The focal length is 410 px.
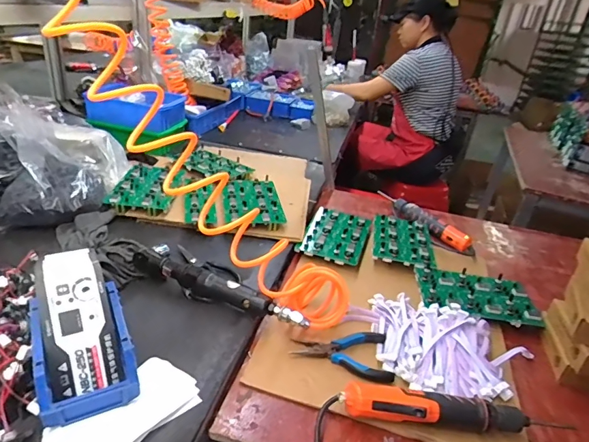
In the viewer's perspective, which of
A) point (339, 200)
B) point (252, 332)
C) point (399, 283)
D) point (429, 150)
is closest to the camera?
point (252, 332)

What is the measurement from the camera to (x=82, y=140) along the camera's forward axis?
93.8cm

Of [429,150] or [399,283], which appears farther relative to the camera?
[429,150]

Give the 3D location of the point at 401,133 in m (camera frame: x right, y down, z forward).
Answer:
(0.602, -0.494, 2.318)

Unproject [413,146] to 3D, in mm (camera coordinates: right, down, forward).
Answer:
(658, -413, 2273)

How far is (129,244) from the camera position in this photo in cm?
72.0

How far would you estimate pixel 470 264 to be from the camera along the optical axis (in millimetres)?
964

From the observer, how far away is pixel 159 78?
4.608ft

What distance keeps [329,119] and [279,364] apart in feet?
4.59

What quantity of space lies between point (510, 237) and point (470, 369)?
0.65 meters

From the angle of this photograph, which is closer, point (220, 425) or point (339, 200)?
point (220, 425)

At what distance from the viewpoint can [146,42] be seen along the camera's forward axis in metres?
1.35

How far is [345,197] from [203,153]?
16.49 inches

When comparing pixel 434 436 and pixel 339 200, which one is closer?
pixel 434 436

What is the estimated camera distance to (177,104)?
1.25 meters

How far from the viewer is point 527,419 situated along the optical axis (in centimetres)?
55.2

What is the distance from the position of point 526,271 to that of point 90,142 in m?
1.07

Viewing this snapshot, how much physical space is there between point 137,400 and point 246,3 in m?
2.40

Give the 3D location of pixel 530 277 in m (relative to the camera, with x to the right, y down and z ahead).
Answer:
(0.566, 0.135, 0.984)

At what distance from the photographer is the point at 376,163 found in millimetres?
2304

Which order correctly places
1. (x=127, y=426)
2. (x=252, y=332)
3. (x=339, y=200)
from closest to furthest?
1. (x=127, y=426)
2. (x=252, y=332)
3. (x=339, y=200)

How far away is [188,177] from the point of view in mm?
1008

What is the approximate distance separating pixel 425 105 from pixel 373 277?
1801mm
